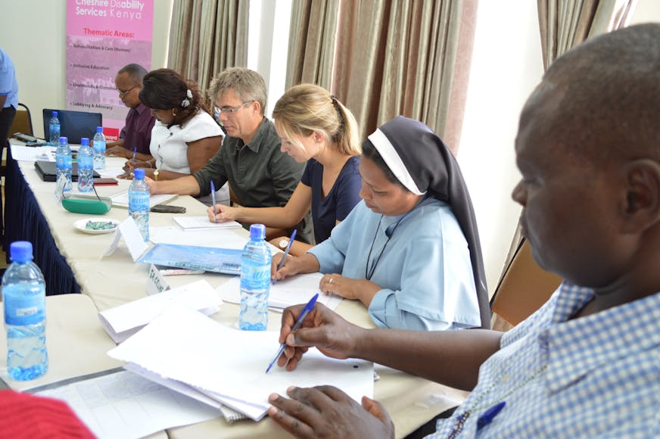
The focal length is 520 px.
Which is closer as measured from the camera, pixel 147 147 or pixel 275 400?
pixel 275 400

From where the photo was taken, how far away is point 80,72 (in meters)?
5.79

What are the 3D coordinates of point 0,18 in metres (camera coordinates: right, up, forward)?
(-3.49, 2.13, 5.50)

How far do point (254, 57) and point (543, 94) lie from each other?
4.35 meters

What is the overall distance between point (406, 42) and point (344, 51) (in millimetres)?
653

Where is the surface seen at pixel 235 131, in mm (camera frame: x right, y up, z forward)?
(-520, 483, 2846)

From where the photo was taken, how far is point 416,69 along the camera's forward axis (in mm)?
2770

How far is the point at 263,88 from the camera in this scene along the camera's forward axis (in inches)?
114

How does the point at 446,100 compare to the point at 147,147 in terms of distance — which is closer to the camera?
the point at 446,100

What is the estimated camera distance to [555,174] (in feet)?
2.15

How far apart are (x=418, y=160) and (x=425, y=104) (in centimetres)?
141

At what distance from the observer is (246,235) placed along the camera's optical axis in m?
2.13

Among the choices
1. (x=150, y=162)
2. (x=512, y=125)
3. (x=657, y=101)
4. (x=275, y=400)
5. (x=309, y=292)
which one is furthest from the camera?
(x=150, y=162)

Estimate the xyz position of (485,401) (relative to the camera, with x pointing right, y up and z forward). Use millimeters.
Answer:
(254, -298, 849)

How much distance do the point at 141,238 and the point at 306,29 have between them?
2439 millimetres

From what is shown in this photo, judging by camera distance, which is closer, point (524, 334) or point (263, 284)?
point (524, 334)

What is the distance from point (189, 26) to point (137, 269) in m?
4.40

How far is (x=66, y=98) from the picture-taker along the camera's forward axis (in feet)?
19.4

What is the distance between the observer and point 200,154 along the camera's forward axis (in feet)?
10.8

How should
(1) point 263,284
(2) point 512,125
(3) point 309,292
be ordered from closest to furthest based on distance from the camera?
(1) point 263,284 < (3) point 309,292 < (2) point 512,125

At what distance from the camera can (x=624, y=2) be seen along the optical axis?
6.44 ft

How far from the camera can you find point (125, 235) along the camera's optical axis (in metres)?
1.68

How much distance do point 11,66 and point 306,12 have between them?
2402mm
